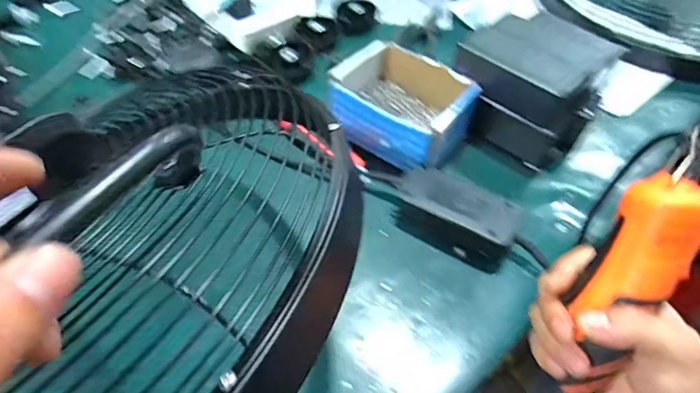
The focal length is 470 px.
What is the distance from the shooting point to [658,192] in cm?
27.4

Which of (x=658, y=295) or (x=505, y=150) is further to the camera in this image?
(x=505, y=150)

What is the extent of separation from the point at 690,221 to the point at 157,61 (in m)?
0.585

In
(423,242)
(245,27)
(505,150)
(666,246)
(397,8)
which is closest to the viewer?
(666,246)

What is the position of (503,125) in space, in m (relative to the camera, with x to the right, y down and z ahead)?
(0.176, -0.082, 0.541)

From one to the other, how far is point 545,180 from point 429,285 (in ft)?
0.648

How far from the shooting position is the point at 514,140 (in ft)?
1.784

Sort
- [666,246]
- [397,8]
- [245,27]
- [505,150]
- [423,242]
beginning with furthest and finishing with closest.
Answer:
[397,8] > [245,27] > [505,150] > [423,242] > [666,246]

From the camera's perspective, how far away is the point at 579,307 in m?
0.297

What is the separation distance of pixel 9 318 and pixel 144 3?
65.7 cm

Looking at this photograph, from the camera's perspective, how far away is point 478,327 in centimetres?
42.1

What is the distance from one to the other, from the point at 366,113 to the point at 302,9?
285 mm

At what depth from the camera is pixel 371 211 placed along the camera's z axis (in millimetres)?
499

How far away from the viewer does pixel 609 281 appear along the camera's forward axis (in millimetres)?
288

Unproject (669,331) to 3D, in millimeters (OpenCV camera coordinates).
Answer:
(188, 80, 277)

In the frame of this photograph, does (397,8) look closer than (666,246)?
No

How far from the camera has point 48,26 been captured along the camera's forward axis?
65.8 cm

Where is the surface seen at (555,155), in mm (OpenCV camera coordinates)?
(237, -48, 542)

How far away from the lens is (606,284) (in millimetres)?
289

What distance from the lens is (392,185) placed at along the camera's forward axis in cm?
50.2

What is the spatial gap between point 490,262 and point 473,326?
64 mm

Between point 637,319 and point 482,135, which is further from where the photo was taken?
point 482,135

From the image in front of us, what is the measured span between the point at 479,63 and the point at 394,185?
0.531 ft
